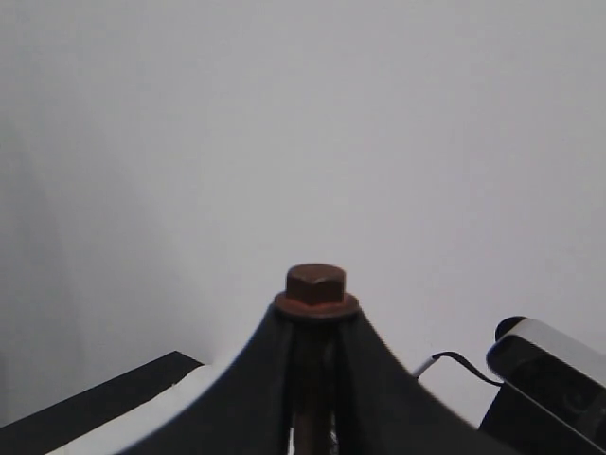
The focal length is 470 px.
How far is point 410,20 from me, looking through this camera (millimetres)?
569 millimetres.

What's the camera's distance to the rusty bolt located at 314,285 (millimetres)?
104 millimetres.

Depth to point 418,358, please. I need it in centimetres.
64.0 centimetres.

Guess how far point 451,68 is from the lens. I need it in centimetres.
55.8 centimetres.

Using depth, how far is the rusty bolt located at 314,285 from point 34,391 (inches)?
45.8 inches.

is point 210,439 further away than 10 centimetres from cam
No.

